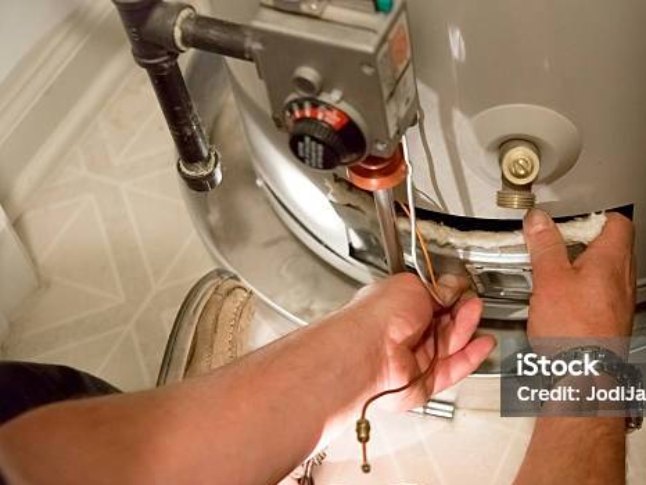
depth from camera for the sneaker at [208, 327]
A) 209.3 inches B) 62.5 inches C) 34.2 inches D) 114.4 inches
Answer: B
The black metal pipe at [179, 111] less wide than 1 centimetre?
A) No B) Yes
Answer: A
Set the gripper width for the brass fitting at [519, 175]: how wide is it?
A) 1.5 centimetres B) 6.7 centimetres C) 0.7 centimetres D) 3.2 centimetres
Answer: D
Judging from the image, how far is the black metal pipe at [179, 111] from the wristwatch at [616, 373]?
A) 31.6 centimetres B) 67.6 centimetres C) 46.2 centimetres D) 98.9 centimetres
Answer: C
